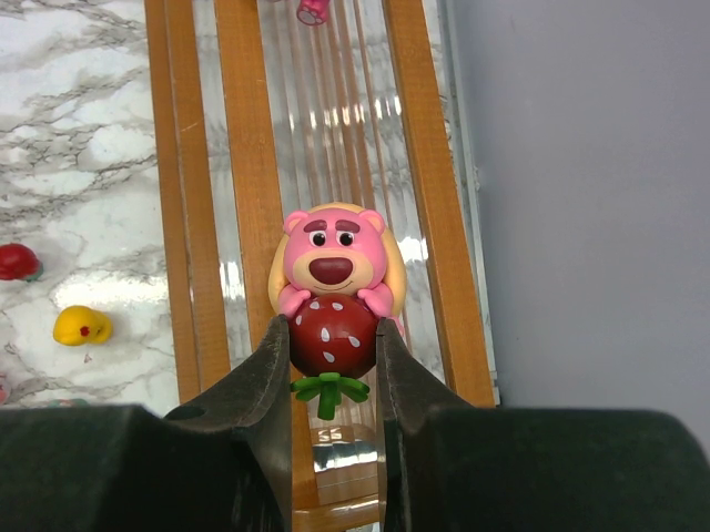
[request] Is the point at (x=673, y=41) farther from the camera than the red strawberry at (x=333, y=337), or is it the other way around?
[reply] The point at (x=673, y=41).
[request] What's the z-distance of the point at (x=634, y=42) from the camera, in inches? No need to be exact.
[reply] 14 inches.
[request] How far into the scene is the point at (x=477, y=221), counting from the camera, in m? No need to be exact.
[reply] 0.56 meters.
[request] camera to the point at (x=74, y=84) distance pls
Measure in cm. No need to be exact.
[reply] 47 centimeters.
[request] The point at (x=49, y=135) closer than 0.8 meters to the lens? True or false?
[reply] True.
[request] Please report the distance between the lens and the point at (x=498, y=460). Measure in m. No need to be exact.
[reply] 0.03 meters.
